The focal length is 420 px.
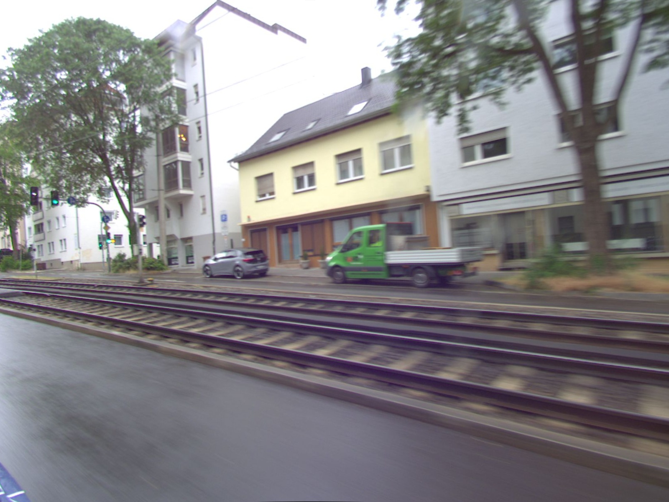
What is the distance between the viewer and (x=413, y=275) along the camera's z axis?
48.3 feet

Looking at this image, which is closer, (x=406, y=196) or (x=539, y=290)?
(x=539, y=290)

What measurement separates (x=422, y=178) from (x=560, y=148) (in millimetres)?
5709

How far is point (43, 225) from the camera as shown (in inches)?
2078

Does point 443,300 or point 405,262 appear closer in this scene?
point 443,300

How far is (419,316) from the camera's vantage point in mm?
9105

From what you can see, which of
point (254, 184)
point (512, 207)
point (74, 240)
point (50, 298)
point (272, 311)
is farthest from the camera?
point (74, 240)

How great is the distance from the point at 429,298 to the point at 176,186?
24579 millimetres

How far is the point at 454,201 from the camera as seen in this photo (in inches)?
727

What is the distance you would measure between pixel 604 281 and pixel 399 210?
9994mm

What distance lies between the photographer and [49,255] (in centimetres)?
5220

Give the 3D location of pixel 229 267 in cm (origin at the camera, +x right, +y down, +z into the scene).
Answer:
(-549, 81, 2149)

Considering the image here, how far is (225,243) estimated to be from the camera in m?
25.3

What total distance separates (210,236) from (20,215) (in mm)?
34402

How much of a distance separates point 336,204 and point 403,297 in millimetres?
11533

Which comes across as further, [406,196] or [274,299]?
[406,196]

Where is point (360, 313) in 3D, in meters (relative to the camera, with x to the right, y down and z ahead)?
(0.59, 1.41, 9.70)

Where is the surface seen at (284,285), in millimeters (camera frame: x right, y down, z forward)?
(-2132, 1449, 17763)

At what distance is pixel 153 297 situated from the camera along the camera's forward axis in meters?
13.2

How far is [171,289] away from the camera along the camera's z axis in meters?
16.4

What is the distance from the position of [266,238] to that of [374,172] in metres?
8.85

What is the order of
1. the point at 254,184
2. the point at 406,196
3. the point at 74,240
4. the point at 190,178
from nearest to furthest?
the point at 406,196
the point at 254,184
the point at 190,178
the point at 74,240

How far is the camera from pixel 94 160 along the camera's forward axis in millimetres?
33863
